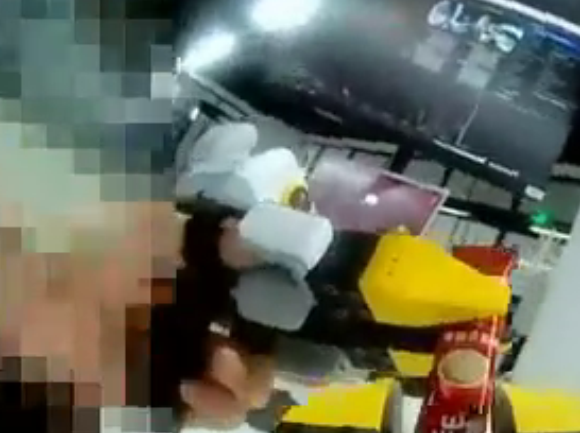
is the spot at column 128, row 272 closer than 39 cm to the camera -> Yes.
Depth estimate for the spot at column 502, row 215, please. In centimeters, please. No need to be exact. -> 396
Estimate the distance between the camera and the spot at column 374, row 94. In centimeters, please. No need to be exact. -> 79
